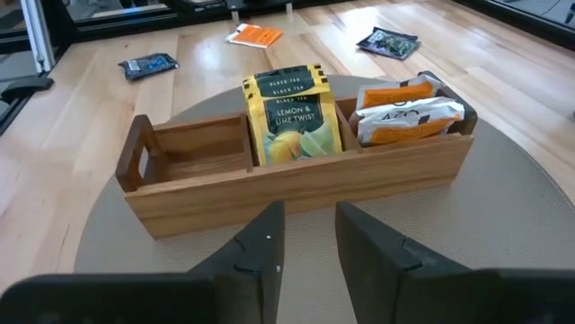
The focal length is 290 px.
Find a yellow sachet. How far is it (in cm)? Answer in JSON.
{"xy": [292, 121], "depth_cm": 22.6}
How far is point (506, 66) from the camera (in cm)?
37.1
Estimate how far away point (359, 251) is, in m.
0.08
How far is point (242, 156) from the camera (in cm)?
26.7
